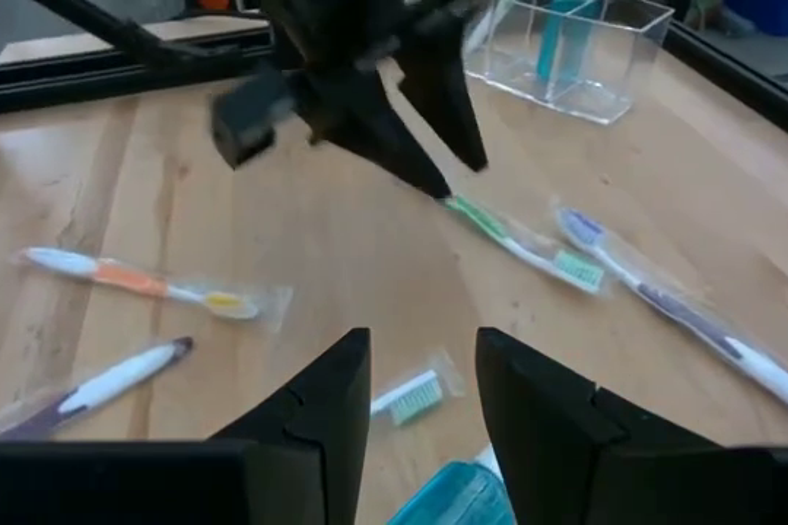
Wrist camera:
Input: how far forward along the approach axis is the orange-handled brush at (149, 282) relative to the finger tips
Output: Something like 7 in.
